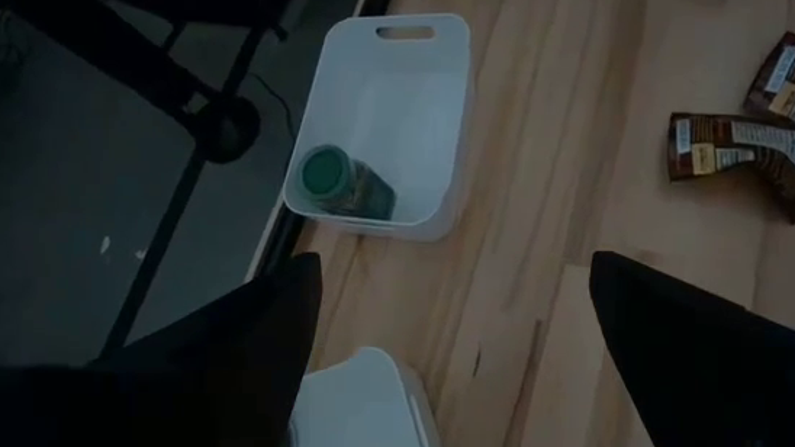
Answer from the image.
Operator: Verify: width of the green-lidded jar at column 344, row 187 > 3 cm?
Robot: yes
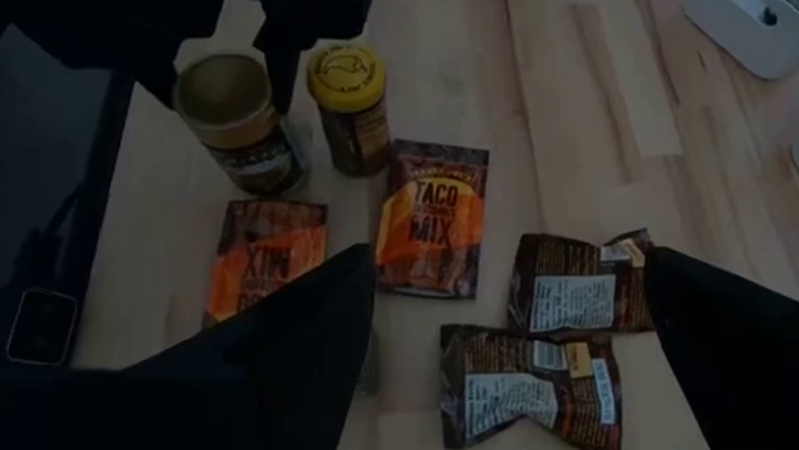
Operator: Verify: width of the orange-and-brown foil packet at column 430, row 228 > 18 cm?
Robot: no
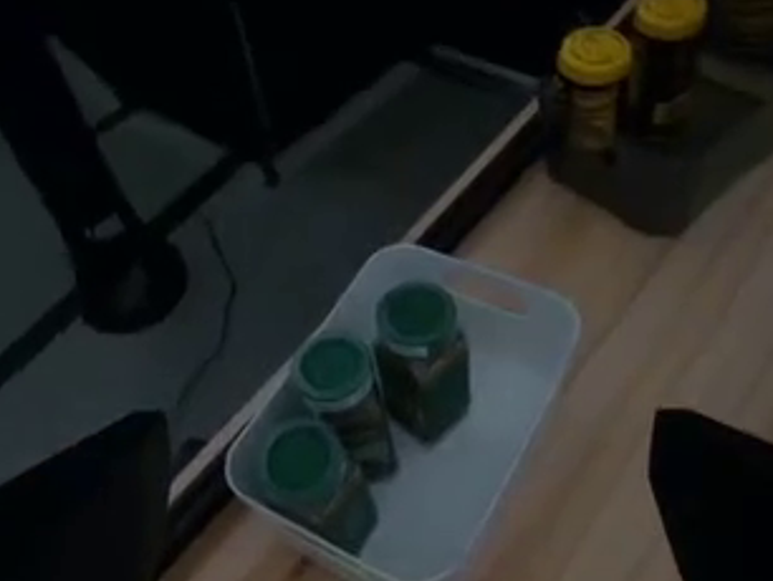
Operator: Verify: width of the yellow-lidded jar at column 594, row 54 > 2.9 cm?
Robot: yes
